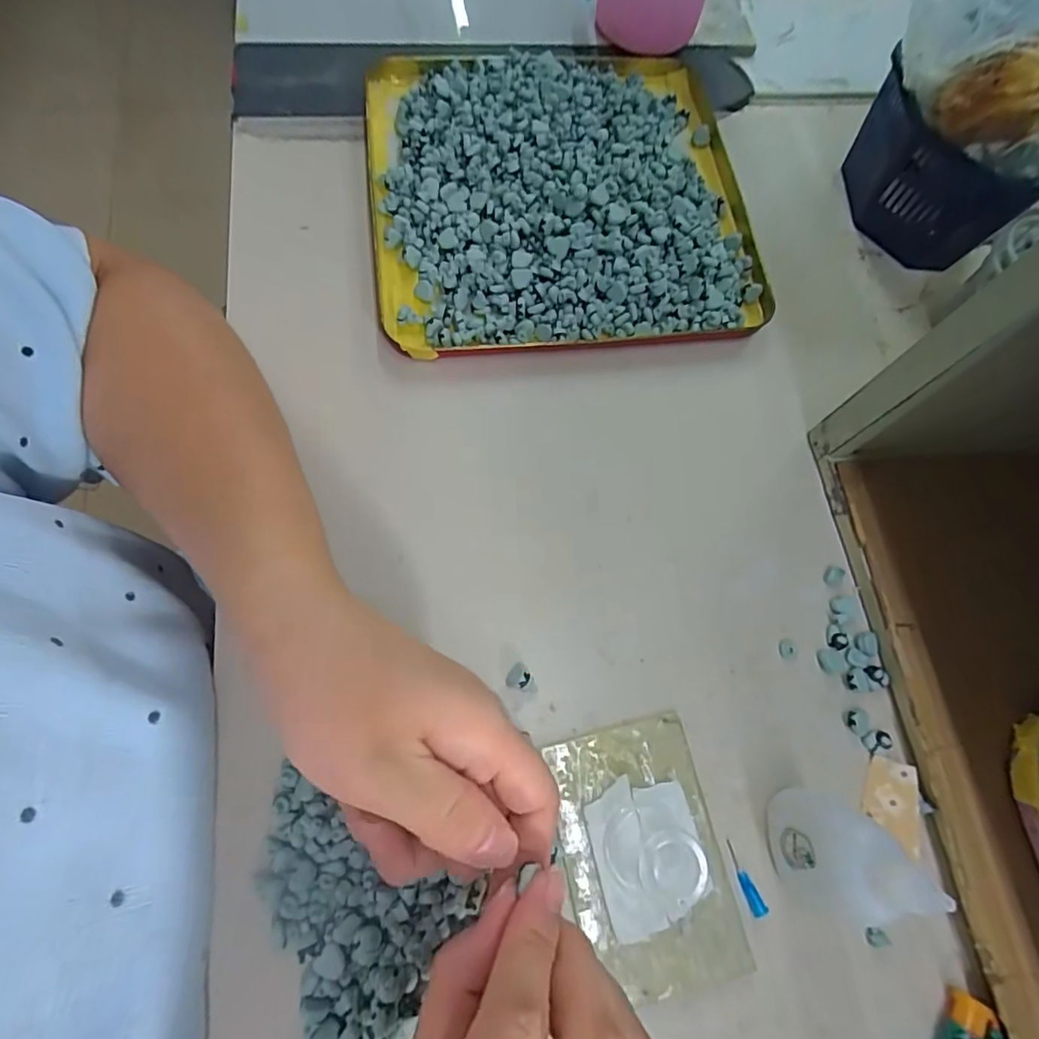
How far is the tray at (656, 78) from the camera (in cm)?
36.0
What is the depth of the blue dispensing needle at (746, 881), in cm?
24.8
